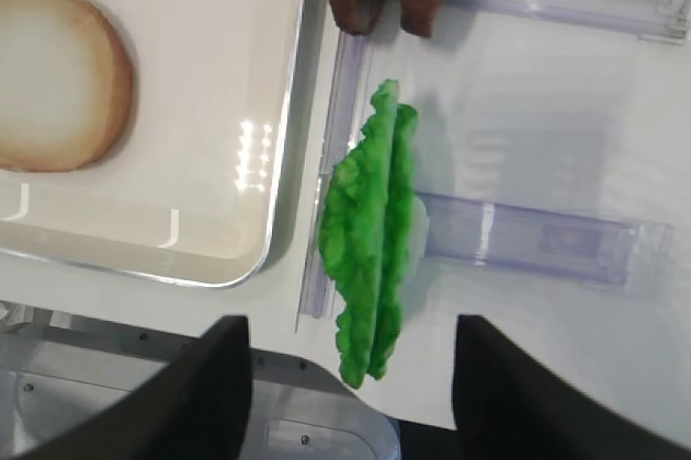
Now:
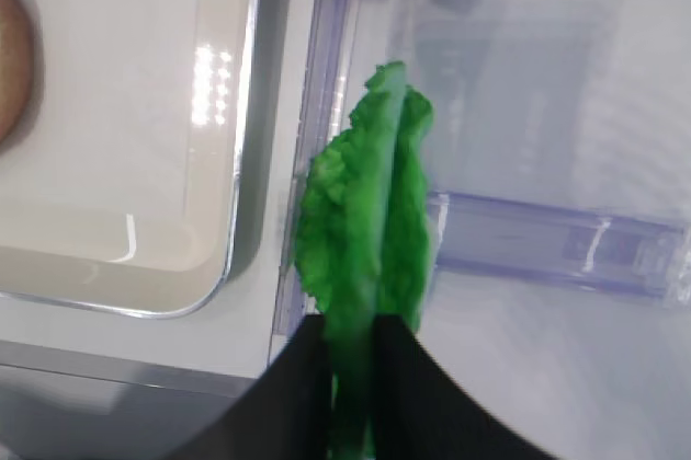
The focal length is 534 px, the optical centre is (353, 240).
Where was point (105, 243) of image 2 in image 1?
[173, 235]
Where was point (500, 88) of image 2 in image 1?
[480, 114]
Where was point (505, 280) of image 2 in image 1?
[490, 270]
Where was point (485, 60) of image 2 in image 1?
[468, 93]
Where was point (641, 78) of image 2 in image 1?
[591, 105]
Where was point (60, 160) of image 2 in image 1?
[145, 170]
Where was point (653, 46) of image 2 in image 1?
[599, 81]
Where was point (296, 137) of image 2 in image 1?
[323, 152]
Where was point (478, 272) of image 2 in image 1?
[468, 262]
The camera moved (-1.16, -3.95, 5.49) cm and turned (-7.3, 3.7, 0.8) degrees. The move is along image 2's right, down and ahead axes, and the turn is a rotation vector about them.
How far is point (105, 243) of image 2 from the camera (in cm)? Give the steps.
In image 1: (173, 235)
Lens distortion: small
Corrected for the turn = (173, 235) rotated by (7.3, -3.7, -0.8) degrees = (131, 168)
Shift in y = 168 - 243 = -75 px
Pixels from centre = 168 - 240 = -72 px
Depth = (focal length * move down - pixels from centre * move ahead) / shift = (534 * (-3.95) - (-72) * 5.49) / (-75) = (-2109.3 - (-395.28)) / (-75) = -1714.02 / (-75) = 22.9 cm
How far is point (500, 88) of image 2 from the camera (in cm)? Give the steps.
In image 1: (480, 114)
Lens distortion: small
Corrected for the turn = (480, 114) rotated by (7.3, -3.7, -0.8) degrees = (446, 40)
Shift in x = 446 - 500 = -54 px
Pixels from centre = 446 - 353 = 93 px
Depth = (focal length * move right - pixels from centre * move ahead) / shift = (534 * (-1.16) - 93 * 5.49) / (-54) = (-619.44 - 510.57) / (-54) = -1130.01 / (-54) = 20.9 cm
